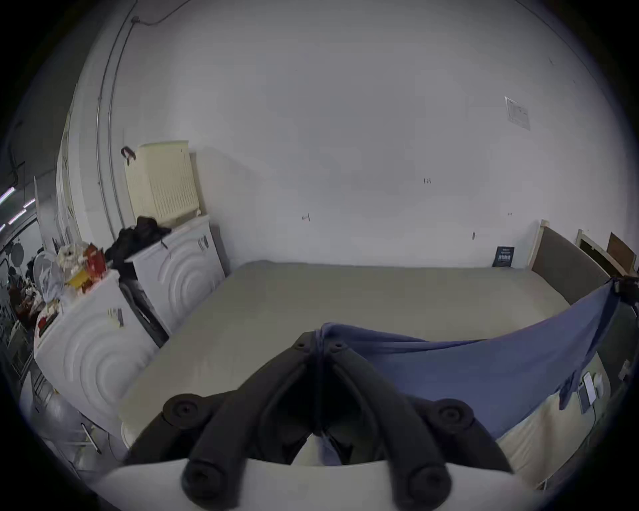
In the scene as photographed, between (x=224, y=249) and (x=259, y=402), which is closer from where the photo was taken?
(x=259, y=402)

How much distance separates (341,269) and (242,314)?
1.825 ft

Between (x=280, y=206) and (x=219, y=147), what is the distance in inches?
21.01

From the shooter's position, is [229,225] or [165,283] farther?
[229,225]

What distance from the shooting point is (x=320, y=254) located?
1.094 meters

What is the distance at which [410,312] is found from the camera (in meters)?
0.664

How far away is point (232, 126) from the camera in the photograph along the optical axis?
2.718ft

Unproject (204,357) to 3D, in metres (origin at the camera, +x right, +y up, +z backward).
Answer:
(-0.411, -0.358, -0.526)

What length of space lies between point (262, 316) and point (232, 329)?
0.429ft

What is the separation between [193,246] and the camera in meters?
0.885

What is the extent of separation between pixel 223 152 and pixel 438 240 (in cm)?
133.0

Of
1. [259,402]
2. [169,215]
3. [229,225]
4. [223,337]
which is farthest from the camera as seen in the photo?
[229,225]

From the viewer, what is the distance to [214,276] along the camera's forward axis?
1058 mm

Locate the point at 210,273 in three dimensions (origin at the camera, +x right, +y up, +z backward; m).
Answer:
(-0.668, -0.103, -1.027)

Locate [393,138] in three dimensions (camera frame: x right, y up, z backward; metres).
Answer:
(0.347, 0.559, -0.735)

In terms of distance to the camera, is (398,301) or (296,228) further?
(296,228)

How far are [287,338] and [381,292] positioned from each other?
0.446 metres

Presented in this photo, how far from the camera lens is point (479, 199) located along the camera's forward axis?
75.3 cm

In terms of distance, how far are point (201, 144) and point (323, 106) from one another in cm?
78.8

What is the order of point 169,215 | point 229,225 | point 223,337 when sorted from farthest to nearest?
1. point 229,225
2. point 169,215
3. point 223,337

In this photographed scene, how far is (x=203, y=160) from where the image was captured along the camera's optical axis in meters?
0.948

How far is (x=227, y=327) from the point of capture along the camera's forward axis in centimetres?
66.3

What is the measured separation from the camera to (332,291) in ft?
2.768
